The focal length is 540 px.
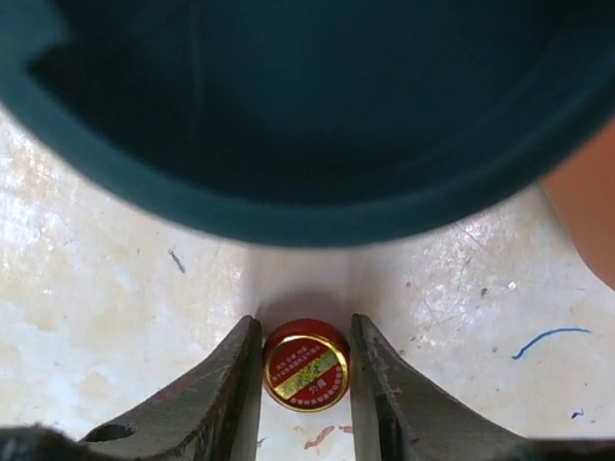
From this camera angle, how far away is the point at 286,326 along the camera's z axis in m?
0.146

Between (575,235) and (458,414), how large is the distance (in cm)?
7.0

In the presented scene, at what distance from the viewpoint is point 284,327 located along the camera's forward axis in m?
0.146

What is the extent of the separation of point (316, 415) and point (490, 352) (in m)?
0.054

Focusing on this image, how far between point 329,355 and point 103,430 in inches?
3.03

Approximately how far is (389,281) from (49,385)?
0.344ft

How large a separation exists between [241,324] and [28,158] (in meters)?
0.071

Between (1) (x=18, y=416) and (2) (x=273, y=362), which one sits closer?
(2) (x=273, y=362)

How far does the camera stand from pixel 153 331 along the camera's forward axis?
6.04 inches

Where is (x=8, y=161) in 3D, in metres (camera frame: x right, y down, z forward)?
(-0.078, -0.018, 0.143)

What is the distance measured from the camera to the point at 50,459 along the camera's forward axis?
0.033 metres

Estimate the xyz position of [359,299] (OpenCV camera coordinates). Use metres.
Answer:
(0.014, 0.019, 0.148)

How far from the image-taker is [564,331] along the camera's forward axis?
147mm

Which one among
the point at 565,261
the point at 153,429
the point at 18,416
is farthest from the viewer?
the point at 18,416

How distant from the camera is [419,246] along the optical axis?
0.143 m

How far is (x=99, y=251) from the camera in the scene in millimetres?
148

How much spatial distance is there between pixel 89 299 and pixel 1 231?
0.095 ft

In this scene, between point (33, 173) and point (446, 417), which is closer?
point (446, 417)

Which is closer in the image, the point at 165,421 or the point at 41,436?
the point at 41,436

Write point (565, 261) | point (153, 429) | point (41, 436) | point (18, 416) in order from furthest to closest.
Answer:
point (18, 416) → point (565, 261) → point (153, 429) → point (41, 436)

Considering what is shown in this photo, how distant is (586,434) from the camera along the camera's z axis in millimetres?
155

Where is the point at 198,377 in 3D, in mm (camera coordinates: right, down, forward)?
(-20, 27, 97)

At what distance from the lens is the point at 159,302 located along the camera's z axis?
0.496 ft
